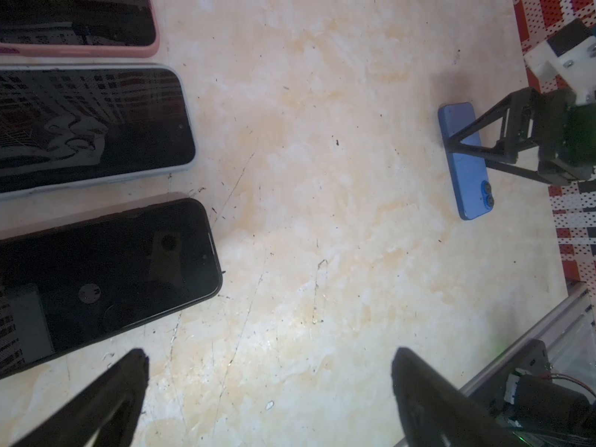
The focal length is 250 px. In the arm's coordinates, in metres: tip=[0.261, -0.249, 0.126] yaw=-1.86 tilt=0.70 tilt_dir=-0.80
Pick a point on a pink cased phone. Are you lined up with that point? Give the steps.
Pink cased phone: pixel (46, 28)
Spot straight below the gripper: (210, 308)
Offset right in the image: about -0.113 m
Offset up in the image: about 0.176 m
Image right, in the arm's axes = (cos(yaw), sin(yaw)) = (cos(-1.86), sin(-1.86)) = (-0.285, -0.958)
Image up, in the arm's axes = (-sin(yaw), cos(yaw)) = (0.958, -0.285)
Move = offset right * image right + offset up * image up = -0.113 * (-0.285, -0.958) + 0.176 * (0.958, -0.285) = (0.201, 0.058) m
New position = tip + move = (0.261, -0.249) + (0.201, 0.058) = (0.462, -0.191) m
Length of the move = sqrt(0.201^2 + 0.058^2) = 0.209 m
Lined up (within 0.02 m)? 0.209 >= 0.02, so no
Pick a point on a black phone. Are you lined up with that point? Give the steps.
Black phone: pixel (44, 292)
Spot straight below the gripper: (210, 308)
Offset right in the image: about -0.104 m
Offset up in the image: about 0.018 m
Image right, in the arm's axes = (cos(yaw), sin(yaw)) = (cos(-1.86), sin(-1.86)) = (-0.285, -0.958)
Image up, in the arm's axes = (-sin(yaw), cos(yaw)) = (0.958, -0.285)
Move = offset right * image right + offset up * image up = -0.104 * (-0.285, -0.958) + 0.018 * (0.958, -0.285) = (0.047, 0.095) m
New position = tip + move = (0.261, -0.249) + (0.047, 0.095) = (0.308, -0.154) m
Length of the move = sqrt(0.047^2 + 0.095^2) = 0.106 m
Lined up (within 0.02 m)? 0.106 >= 0.02, so no
